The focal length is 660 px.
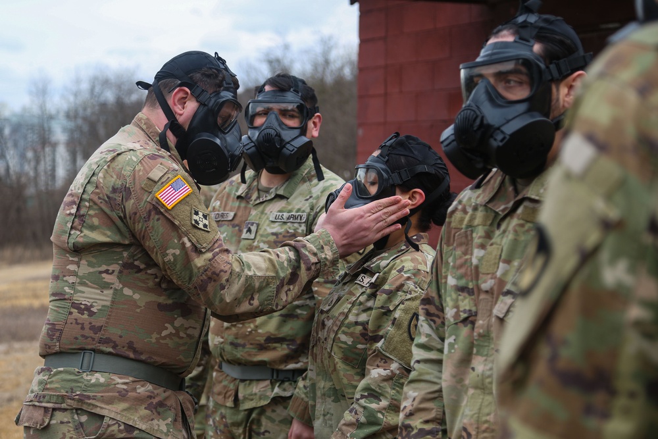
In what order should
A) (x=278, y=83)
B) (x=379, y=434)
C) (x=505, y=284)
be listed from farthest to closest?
1. (x=278, y=83)
2. (x=379, y=434)
3. (x=505, y=284)

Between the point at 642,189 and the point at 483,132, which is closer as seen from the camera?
the point at 642,189

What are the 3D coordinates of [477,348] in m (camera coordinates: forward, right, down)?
(1.85, 0.42, 0.36)

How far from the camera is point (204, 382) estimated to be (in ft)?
13.0

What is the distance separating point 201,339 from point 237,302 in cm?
30

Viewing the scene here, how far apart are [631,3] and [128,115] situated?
22.2 m

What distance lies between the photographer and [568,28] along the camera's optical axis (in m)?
1.99

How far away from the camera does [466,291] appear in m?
1.94

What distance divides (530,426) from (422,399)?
4.04ft

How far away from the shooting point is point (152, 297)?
2.69 m

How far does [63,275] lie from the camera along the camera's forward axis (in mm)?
2648

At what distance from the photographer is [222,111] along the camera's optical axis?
2.98 meters

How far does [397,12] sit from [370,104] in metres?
0.83

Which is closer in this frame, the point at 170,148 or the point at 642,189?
the point at 642,189

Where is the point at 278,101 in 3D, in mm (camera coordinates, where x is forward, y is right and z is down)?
(3883, -296, -693)

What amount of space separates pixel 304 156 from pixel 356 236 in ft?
3.52

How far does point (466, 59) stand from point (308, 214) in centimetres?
240

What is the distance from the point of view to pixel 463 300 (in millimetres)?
1934

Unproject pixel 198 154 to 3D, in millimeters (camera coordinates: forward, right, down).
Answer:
(2955, -584, -289)

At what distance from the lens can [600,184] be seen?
81 cm

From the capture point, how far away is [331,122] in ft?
71.4

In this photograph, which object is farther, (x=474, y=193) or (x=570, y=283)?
(x=474, y=193)

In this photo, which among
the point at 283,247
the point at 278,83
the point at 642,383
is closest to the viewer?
the point at 642,383
